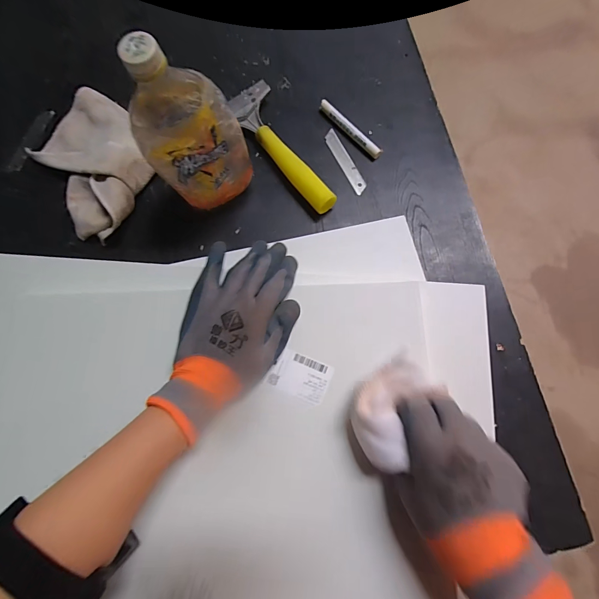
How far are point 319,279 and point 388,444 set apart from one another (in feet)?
0.64

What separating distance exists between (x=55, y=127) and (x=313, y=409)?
504 millimetres

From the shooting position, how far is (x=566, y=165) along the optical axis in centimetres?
132.8

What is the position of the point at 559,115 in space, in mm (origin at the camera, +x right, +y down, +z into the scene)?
(1014, -718, 1328)

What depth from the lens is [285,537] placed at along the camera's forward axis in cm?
31.2

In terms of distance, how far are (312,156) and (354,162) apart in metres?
0.06

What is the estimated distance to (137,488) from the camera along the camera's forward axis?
25.4cm

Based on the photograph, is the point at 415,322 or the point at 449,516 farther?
the point at 415,322

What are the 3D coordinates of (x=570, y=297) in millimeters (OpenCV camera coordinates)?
(987, -7, 1240)

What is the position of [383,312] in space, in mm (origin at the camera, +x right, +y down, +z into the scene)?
(89, 13, 358)

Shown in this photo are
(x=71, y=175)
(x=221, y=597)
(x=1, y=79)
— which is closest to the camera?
(x=221, y=597)

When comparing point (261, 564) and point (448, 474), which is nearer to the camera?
point (448, 474)

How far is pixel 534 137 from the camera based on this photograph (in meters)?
1.34

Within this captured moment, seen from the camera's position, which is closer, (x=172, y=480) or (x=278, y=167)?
(x=172, y=480)

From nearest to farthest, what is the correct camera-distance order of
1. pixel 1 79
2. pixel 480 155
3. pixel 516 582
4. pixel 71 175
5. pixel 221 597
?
pixel 516 582, pixel 221 597, pixel 71 175, pixel 1 79, pixel 480 155

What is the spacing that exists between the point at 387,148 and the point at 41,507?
50.3 cm

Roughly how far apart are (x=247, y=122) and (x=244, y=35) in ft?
0.55

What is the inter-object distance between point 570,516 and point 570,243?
127.6cm

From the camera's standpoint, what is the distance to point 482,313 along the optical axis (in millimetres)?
368

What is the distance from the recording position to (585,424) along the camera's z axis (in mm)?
1168

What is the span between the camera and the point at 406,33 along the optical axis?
1.670ft

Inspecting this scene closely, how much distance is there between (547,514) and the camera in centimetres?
36.0

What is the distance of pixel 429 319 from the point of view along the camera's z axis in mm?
352
